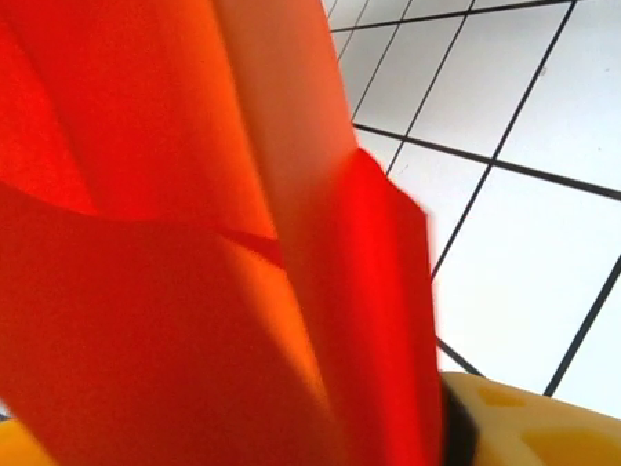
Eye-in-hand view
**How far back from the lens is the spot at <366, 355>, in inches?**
2.8 in

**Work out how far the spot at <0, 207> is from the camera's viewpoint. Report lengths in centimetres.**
5.0 cm

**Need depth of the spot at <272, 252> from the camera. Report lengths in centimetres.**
5.9 cm

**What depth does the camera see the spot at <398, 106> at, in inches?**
16.6 in

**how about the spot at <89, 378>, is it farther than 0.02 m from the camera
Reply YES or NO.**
YES

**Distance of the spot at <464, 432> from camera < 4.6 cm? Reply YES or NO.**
NO

